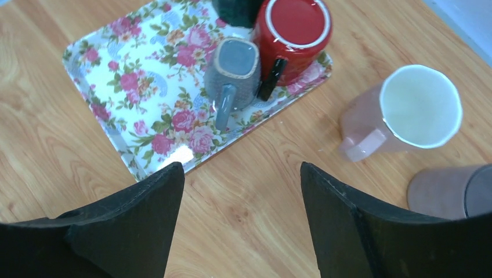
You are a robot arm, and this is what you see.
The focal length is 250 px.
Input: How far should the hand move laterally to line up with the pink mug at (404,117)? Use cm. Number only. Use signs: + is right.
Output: 18.7
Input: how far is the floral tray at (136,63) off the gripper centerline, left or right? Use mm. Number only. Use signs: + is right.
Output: -135
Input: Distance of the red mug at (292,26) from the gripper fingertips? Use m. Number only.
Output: 0.183
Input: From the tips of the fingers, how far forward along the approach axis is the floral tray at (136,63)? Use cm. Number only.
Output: 19.9
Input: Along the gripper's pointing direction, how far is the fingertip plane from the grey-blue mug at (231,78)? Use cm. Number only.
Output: 11.8
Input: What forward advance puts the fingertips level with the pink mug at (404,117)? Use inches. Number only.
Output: 4.5
